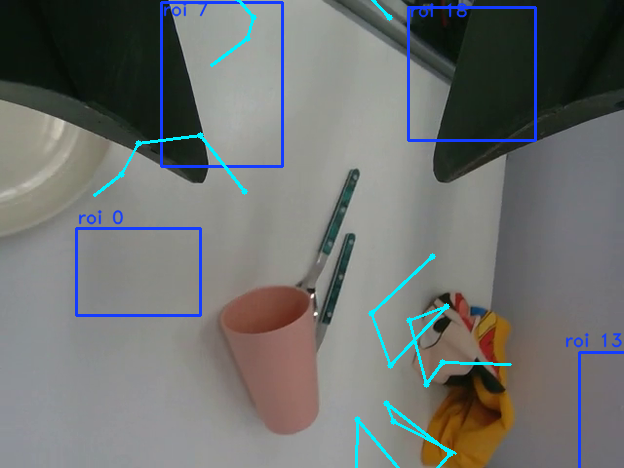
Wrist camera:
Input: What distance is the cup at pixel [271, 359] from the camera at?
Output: approx. 32.5 cm
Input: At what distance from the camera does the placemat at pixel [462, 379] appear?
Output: approx. 59.4 cm
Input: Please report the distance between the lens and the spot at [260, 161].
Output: approx. 39.4 cm
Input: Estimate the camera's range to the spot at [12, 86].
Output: approx. 6.2 cm
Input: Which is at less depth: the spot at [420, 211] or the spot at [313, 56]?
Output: the spot at [313, 56]
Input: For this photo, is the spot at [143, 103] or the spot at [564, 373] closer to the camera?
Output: the spot at [143, 103]
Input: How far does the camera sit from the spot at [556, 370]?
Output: approx. 68.7 cm
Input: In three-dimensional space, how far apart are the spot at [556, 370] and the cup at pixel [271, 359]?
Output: approx. 61.7 cm
